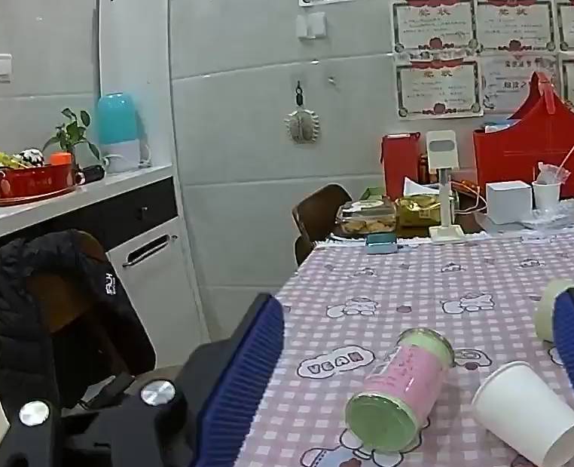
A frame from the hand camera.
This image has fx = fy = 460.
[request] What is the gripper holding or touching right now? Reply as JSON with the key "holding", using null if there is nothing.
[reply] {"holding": null}
[request] Which is closest to the camera between the white paper cup at (x=529, y=413) and the point at (x=322, y=41)?
[reply] the white paper cup at (x=529, y=413)
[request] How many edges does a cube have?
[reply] A cube has 12 edges.
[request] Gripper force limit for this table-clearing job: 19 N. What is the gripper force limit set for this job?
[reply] The gripper force limit is 19 N.
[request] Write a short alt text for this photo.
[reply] A robot gripper reaches over a table with a checked cartoon tablecloth, where a pink and green can and a paper cup lie on their sides.
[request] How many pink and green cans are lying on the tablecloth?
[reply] There is one pink and green can on the tablecloth.
